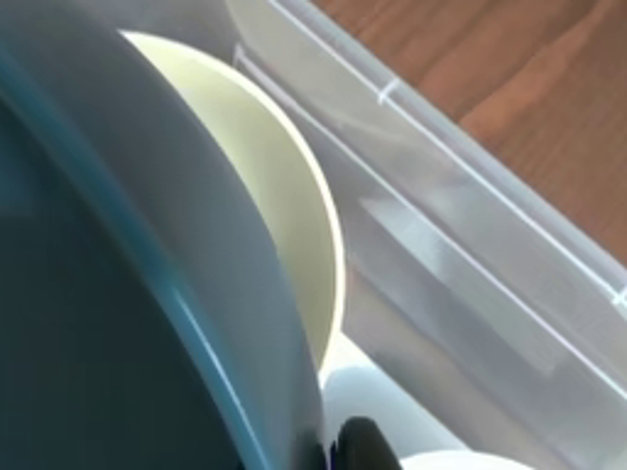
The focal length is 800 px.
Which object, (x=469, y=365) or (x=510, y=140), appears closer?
(x=469, y=365)

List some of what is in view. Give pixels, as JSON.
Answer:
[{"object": "cream round bowl", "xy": [292, 204]}]

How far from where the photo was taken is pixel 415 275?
337 millimetres

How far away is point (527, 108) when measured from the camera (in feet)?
1.179

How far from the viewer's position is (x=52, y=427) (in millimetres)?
135

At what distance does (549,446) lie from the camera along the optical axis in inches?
12.65

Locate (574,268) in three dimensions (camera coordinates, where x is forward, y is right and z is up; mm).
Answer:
(206, 67, -8)

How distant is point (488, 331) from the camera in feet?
1.092

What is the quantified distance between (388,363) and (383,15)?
0.527 ft

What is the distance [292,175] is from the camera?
10.37 inches

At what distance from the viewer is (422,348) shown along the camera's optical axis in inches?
12.98

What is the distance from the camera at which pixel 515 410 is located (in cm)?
32.4

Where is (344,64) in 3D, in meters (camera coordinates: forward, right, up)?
(0.217, 0.008, 0.047)

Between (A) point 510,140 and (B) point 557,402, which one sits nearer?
(B) point 557,402

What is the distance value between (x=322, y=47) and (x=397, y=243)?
0.138 meters

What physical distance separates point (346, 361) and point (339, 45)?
148 millimetres

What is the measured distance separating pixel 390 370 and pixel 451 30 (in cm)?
16.0
